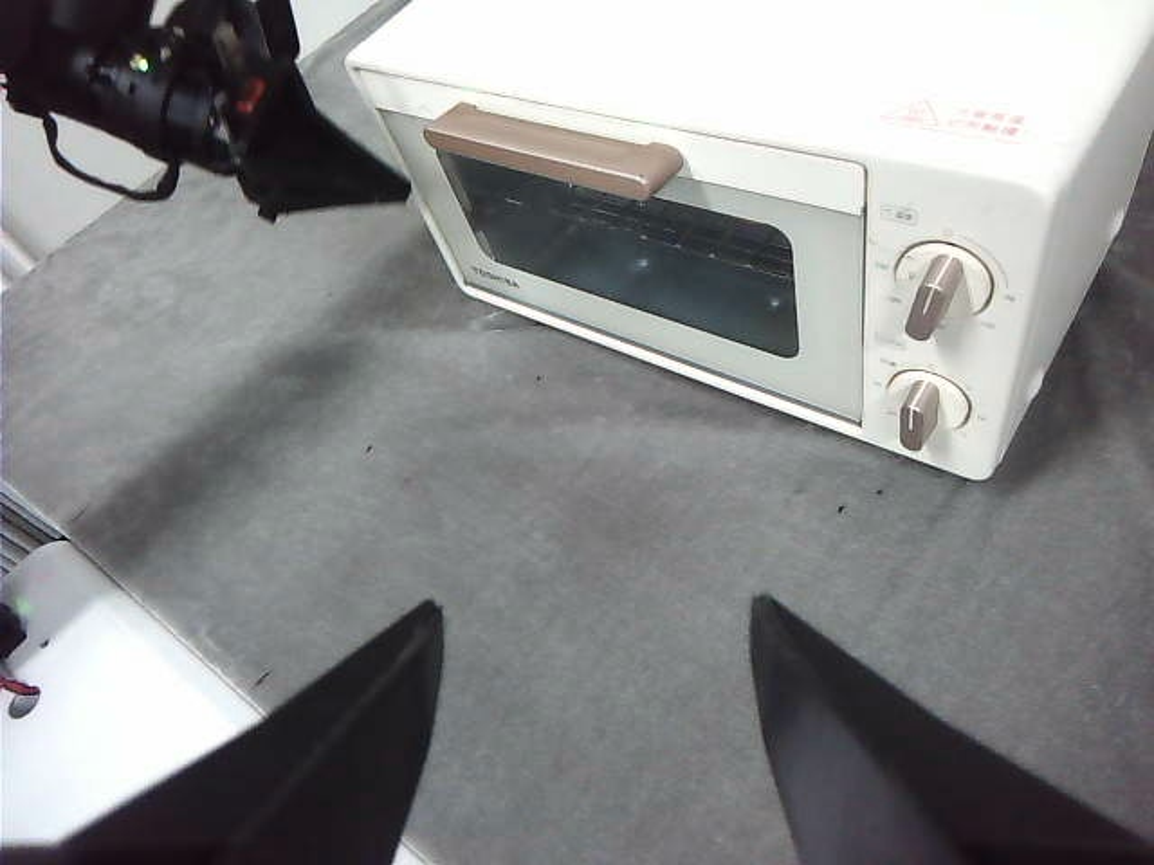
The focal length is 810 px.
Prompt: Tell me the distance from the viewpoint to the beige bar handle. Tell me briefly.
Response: 34.4 centimeters.

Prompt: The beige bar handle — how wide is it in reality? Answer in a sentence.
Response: My estimate is 2.4 centimeters.

